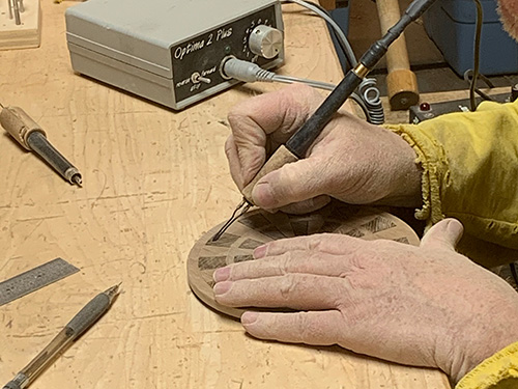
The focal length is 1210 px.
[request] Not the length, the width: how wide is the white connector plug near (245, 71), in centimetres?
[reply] 1.4 centimetres
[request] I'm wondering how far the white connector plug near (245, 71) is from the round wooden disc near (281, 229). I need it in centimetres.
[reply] 18.2 centimetres
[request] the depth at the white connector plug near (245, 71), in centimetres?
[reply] 86.1 centimetres
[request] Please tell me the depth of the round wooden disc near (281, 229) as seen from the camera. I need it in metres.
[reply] 0.718 metres
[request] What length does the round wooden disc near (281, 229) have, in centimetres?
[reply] 12.8 centimetres
